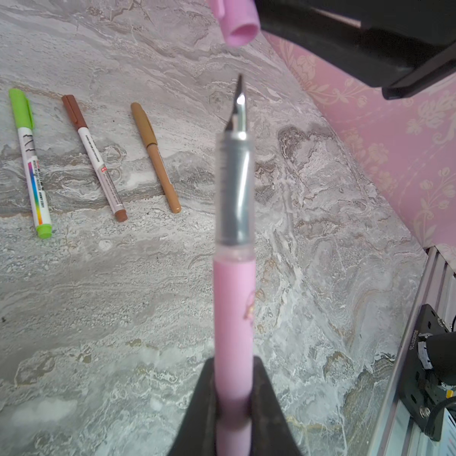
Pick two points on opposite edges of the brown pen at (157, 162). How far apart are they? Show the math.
True size ~ 13.9 cm
Opposite edges: (135, 102), (177, 213)
Size in the image = sqrt((177 - 135)**2 + (213 - 102)**2) = 119 px
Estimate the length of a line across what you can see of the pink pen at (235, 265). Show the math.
True size ~ 1.0 cm
Opposite edges: (213, 265), (255, 265)
Size in the image = 255 - 213 = 42 px
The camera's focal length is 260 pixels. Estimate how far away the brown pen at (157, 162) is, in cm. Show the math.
Depth = focal length * true size / size in the image = 260 * 13.9 / 119 = 30.4 cm
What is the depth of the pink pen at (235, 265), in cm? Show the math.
Depth = focal length * true size / size in the image = 260 * 1.0 / 42 = 6.2 cm
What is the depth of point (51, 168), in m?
0.234
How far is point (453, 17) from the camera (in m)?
0.073
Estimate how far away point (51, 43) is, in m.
0.296
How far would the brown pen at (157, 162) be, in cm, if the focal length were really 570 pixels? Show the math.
Depth = focal length * true size / size in the image = 570 * 13.9 / 119 = 66.6 cm
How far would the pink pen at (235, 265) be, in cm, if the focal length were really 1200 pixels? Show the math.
Depth = focal length * true size / size in the image = 1200 * 1.0 / 42 = 28.6 cm
